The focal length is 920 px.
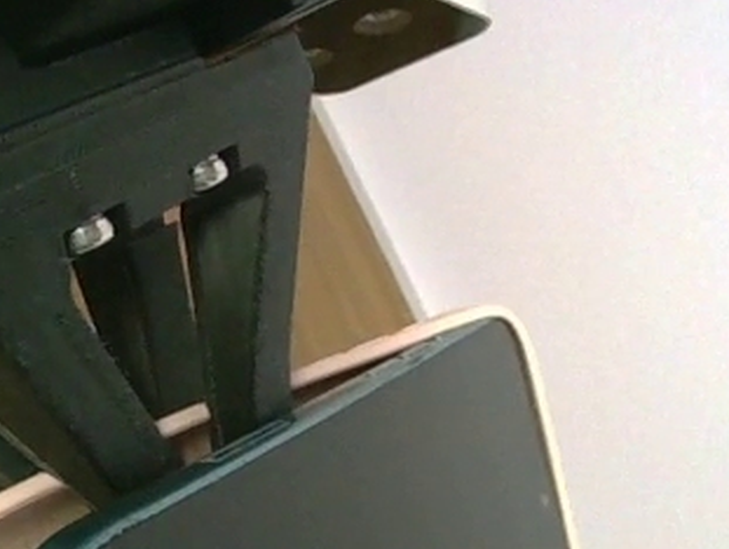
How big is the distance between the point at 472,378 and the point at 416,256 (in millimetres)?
448

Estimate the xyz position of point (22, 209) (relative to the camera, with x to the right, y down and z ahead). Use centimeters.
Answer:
(-3.5, -0.7, 9.1)

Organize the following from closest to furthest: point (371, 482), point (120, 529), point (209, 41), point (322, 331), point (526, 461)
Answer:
point (120, 529) < point (209, 41) < point (371, 482) < point (526, 461) < point (322, 331)

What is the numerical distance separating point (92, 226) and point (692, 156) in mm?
462

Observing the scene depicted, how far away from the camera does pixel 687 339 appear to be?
20.55 inches

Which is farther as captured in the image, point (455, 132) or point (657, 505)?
point (455, 132)

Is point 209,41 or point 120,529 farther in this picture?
point 209,41

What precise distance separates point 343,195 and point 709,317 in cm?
22.9

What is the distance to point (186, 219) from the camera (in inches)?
5.14

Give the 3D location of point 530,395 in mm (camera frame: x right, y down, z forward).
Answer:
(36, 27, 207)

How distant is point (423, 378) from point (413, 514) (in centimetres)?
2.5

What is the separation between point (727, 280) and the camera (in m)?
0.507

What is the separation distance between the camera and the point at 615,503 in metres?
0.555

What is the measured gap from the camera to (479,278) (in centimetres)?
59.9

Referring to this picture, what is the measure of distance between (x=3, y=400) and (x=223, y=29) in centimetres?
5.2

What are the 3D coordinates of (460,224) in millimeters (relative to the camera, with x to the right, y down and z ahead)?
(59, -31, 604)

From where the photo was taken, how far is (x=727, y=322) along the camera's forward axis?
50.9cm

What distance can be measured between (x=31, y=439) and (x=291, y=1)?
5.9 centimetres

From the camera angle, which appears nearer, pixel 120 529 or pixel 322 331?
pixel 120 529

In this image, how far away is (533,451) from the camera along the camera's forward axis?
0.667ft

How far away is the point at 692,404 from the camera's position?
523mm

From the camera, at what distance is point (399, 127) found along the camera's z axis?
2.059 feet

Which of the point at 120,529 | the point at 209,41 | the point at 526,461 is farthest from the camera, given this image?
the point at 526,461
